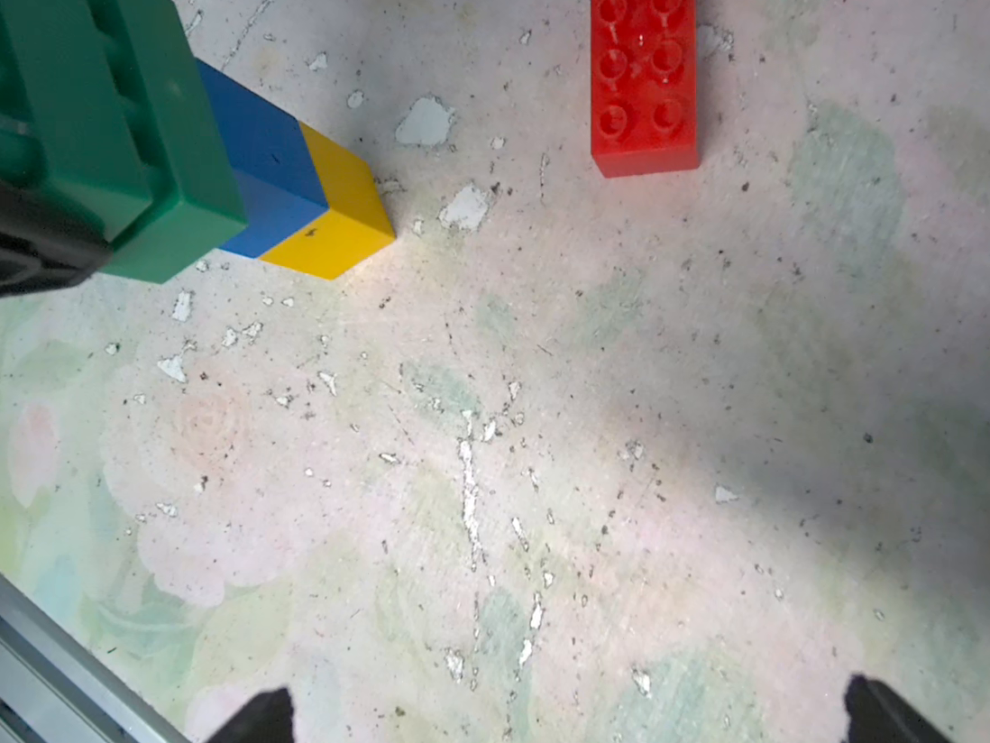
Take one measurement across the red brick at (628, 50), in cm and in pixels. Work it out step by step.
Physical size ≈ 3.2 cm
Endpoints: (589, 51), (697, 50)
Size in the image = √((697 - 589)² + (51 - 50)²) = 108 px
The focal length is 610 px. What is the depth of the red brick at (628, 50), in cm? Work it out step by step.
Distance from the camera = focal length × physical size / size in the image = 610 × 3.2 / 108 = 18.1 cm
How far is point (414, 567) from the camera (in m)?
0.22
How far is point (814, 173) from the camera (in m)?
0.19
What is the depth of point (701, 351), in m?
0.20
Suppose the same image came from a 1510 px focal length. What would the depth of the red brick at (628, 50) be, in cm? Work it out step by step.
Distance from the camera = focal length × physical size / size in the image = 1510 × 3.2 / 108 = 44.7 cm
